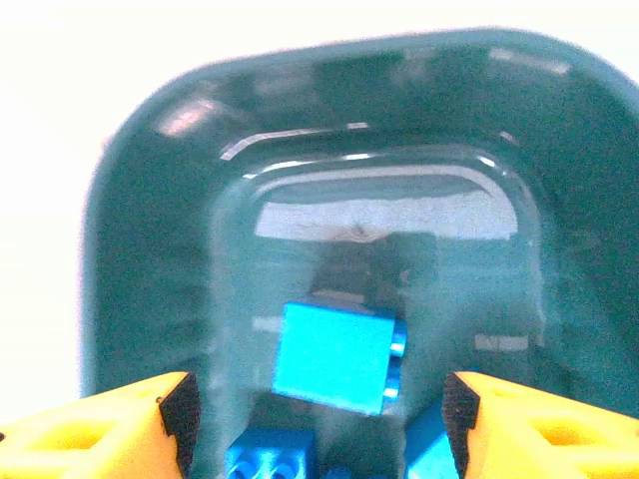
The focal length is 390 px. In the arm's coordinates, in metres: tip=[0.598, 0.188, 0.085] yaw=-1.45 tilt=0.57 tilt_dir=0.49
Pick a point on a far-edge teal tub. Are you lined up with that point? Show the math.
Far-edge teal tub: at (150, 220)
Where the gripper would land: (349, 355)
Gap right in the picture ≈ -0.069 m
Gap up in the picture ≈ 0.048 m
Picture right, in the arm's axes = (cos(yaw), sin(yaw)) = (cos(-1.45), sin(-1.45)) = (0.121, -0.993)
Picture up, in the arm's axes = (-sin(yaw), cos(yaw)) = (0.993, 0.121)
Move = gap right * picture right + gap up * picture up = -0.069 * (0.121, -0.993) + 0.048 * (0.993, 0.121) = (0.039, 0.074) m
New position = tip + move = (0.598, 0.188) + (0.039, 0.074) = (0.637, 0.262) m
Distance to move = sqrt(0.039^2 + 0.074^2) = 0.084 m
Lined up (within 0.02 m)? 0.084 >= 0.02, so no
